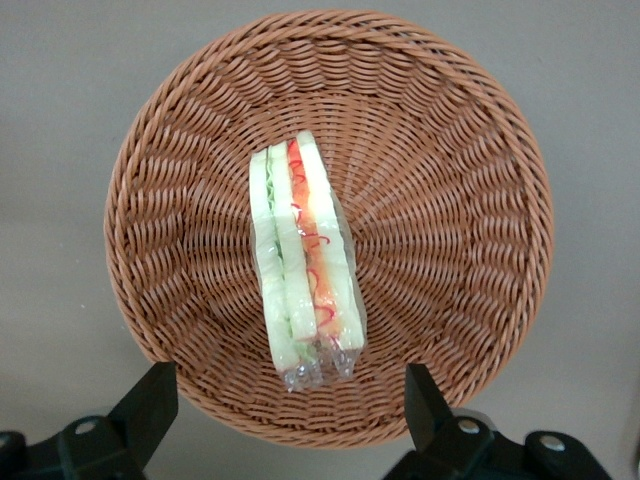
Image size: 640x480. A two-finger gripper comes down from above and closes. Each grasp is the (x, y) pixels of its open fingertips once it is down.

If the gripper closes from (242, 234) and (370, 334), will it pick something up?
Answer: No

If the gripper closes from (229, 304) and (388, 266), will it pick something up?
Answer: Yes

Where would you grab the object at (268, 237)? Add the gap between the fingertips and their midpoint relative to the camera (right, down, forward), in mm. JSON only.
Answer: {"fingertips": [[233, 287], [373, 251]], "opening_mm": 79, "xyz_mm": [-11, 13, 210]}

